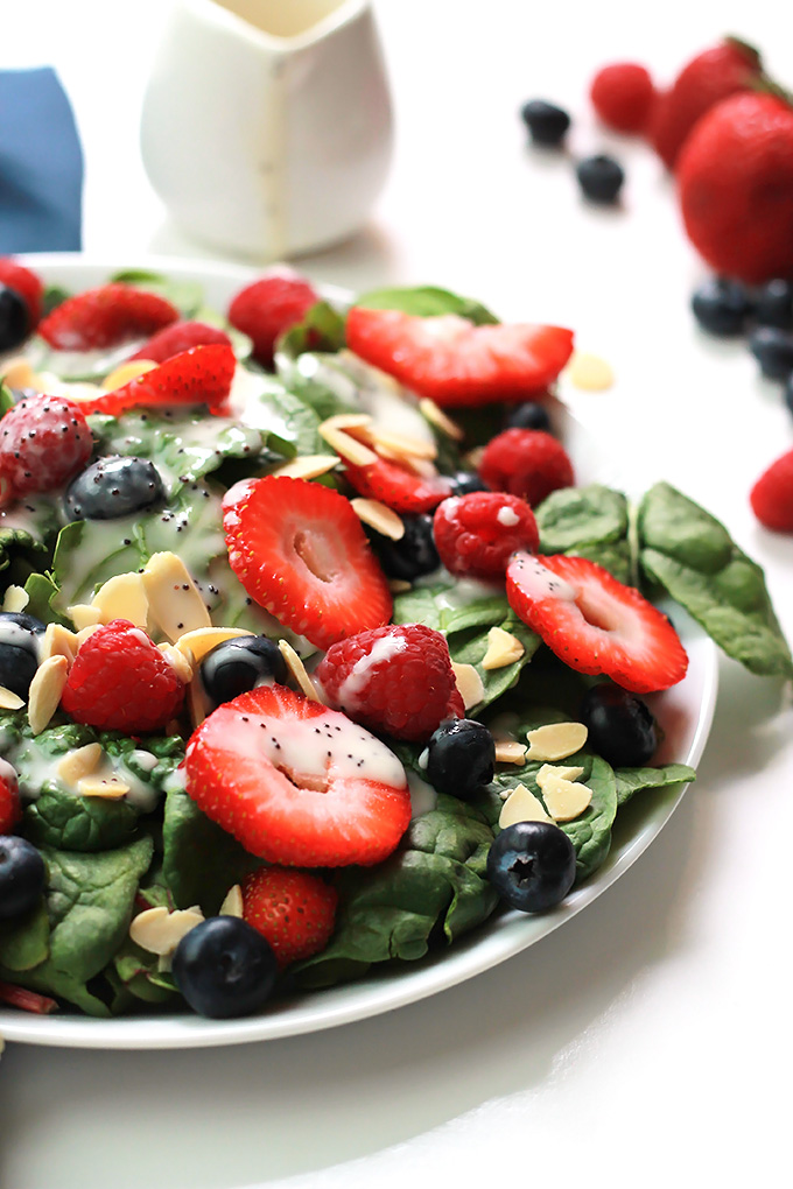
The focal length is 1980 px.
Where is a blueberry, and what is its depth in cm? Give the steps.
Location: (225, 968)
Edge pixels: (183, 937), (266, 999)
Apparent size = sqrt((266 - 183)**2 + (999 - 937)**2) = 104 px
Real size ~ 1.4 cm
Depth = focal length * real size / apparent size = 1980 * 1.4 / 104 = 26.7 cm
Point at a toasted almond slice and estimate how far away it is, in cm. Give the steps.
Location: (174, 596)
Edge pixels: (155, 553), (188, 631)
Apparent size = sqrt((188 - 155)**2 + (631 - 553)**2) = 85 px
Real size ~ 1.3 cm
Depth = focal length * real size / apparent size = 1980 * 1.3 / 85 = 30.3 cm
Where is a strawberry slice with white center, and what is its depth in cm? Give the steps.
Location: (461, 356)
Edge pixels: (349, 342), (562, 365)
Apparent size = sqrt((562 - 349)**2 + (365 - 342)**2) = 214 px
Real size ~ 4.1 cm
Depth = focal length * real size / apparent size = 1980 * 4.1 / 214 = 37.9 cm
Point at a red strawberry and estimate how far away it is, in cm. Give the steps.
Location: (296, 780)
Edge pixels: (194, 734), (406, 828)
Apparent size = sqrt((406 - 194)**2 + (828 - 734)**2) = 232 px
Real size ~ 3.4 cm
Depth = focal length * real size / apparent size = 1980 * 3.4 / 232 = 29.0 cm
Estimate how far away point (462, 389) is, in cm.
37.8
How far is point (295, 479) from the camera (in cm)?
32.8
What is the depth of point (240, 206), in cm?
45.1
